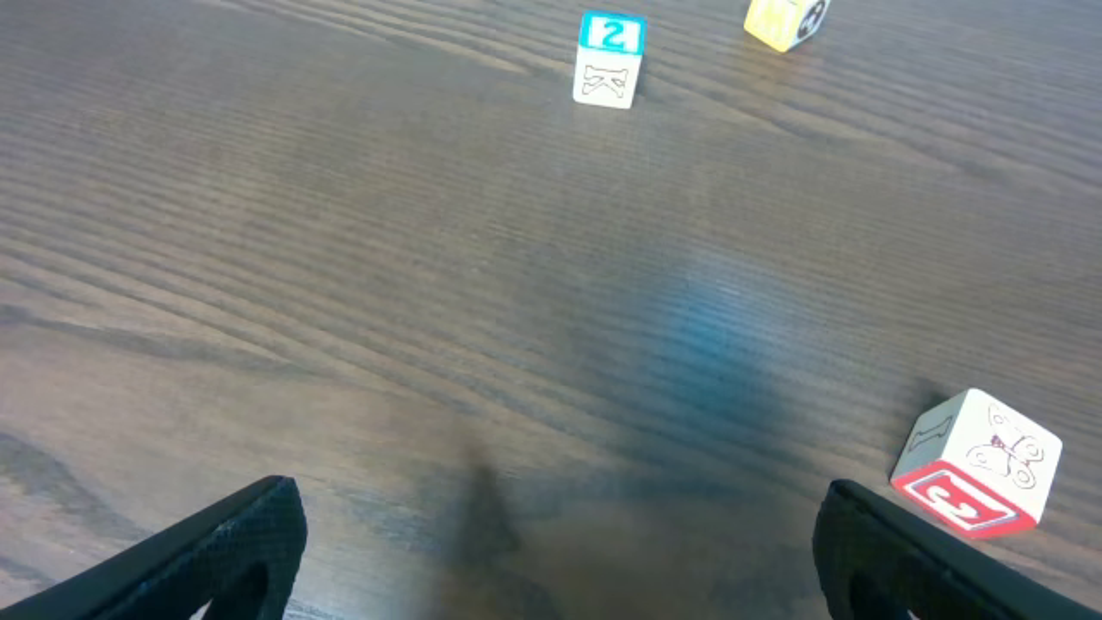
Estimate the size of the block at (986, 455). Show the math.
Physical size ≈ 4.2 cm
Edge pixels: (947, 522), (1014, 410)
Apparent size = √((1014 - 947)² + (522 - 410)²) = 131 px
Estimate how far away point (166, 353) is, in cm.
19.8
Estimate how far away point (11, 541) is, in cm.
16.5
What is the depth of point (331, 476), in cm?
18.0
